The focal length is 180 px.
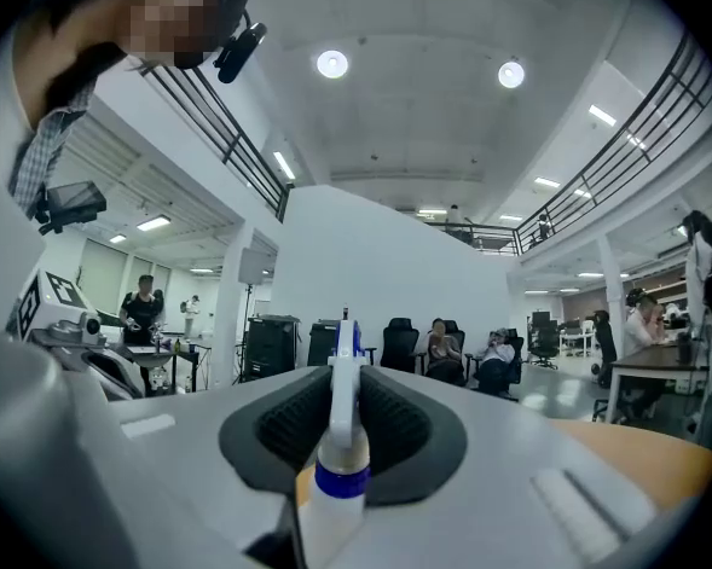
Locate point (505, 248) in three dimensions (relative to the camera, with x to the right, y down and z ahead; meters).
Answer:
(3.986, -0.935, 4.032)

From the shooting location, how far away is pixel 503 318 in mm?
2243

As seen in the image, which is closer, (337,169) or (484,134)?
(484,134)

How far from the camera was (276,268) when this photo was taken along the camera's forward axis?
2.790 m

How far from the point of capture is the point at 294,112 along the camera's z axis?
121.18 inches

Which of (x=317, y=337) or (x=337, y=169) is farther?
(x=337, y=169)

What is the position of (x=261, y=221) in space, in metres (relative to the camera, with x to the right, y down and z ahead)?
(-1.399, -0.931, 2.437)

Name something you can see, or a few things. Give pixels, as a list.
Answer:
- bottle (342, 458)

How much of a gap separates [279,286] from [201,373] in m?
1.911

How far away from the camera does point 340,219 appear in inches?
111.12

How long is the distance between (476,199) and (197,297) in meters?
9.763

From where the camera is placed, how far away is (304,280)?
2.690 meters

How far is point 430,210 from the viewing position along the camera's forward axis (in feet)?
19.868

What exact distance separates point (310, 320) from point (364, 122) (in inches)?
179.05

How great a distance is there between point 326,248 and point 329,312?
978 mm

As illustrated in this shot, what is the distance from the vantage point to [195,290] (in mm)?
4784

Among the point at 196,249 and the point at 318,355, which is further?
the point at 196,249

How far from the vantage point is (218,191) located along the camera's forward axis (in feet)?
5.398
